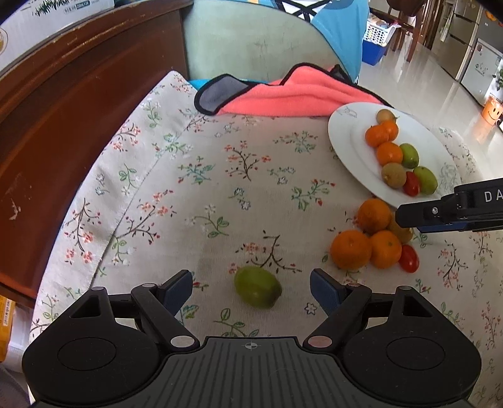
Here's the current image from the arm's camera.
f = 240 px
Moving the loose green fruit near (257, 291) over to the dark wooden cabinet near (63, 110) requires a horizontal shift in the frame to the left.
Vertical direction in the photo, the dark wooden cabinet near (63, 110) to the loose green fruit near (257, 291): down.
